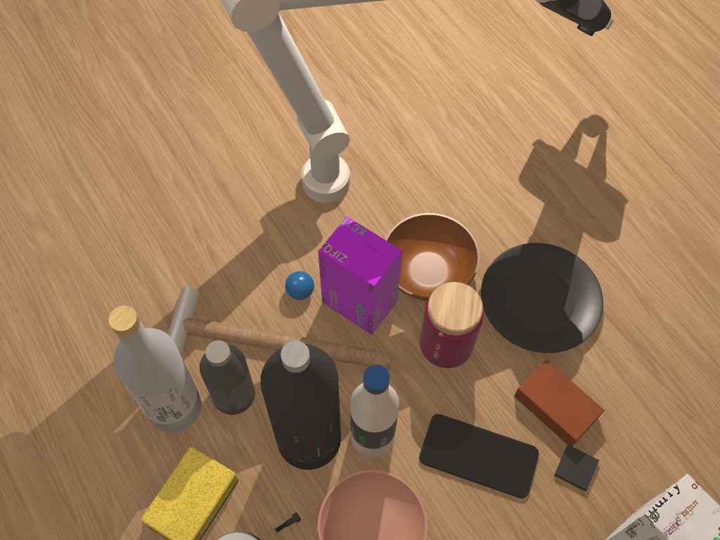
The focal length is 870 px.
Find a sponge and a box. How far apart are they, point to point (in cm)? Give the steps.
Sponge: pixel (190, 498), depth ≈ 111.2 cm
Box: pixel (558, 403), depth ≈ 117.4 cm
Offset across the image ≈ 49.9 cm
Depth offset = 117.4 - 111.2 = 6.2 cm
Total distance = sqrt(offset across the image^2 + depth offset^2) = sqrt(49.9^2 + 6.2^2) = 50.3 cm
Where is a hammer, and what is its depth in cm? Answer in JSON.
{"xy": [259, 337], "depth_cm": 122.6}
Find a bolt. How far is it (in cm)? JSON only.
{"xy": [289, 522], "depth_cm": 112.5}
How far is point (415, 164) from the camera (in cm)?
139.0
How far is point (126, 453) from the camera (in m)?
1.18
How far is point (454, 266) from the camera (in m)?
1.30
